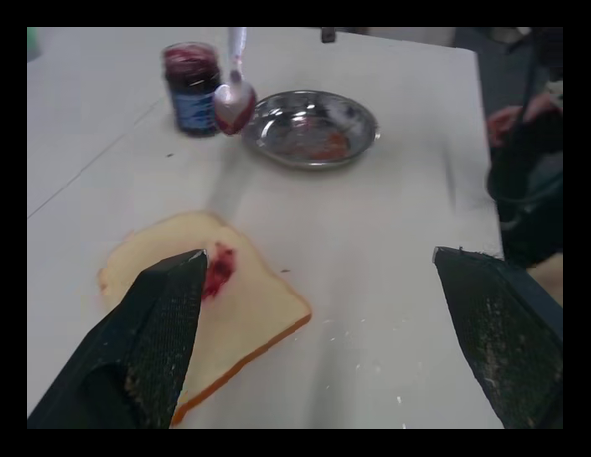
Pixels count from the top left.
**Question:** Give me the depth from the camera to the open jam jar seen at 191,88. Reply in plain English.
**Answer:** The distance from the camera to the open jam jar seen at 191,88 is 314 millimeters.

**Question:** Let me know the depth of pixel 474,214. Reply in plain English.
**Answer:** The camera is separated from pixel 474,214 by 295 millimeters.

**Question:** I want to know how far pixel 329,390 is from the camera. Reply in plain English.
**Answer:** In this image, the depth of pixel 329,390 is roughly 194 millimeters.

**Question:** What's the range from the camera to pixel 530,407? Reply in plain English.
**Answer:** In camera coordinates, pixel 530,407 has a depth of 62 millimeters.

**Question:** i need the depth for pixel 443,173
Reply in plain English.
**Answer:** The photo places pixel 443,173 at a depth of 331 millimeters.

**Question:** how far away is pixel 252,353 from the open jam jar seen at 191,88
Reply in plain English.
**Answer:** The actual distance between the open jam jar seen at 191,88 and pixel 252,353 is close to 253 millimeters.

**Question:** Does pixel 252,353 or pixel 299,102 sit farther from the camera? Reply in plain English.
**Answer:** In this photo, of pixel 252,353 and pixel 299,102, the more distant one is pixel 299,102.

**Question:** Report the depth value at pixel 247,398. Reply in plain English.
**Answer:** Relative to the camera, pixel 247,398 sits at a depth of 190 millimeters.

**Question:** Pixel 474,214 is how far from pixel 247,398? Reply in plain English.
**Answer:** The estimated distance from pixel 474,214 to pixel 247,398 is 244 millimeters.

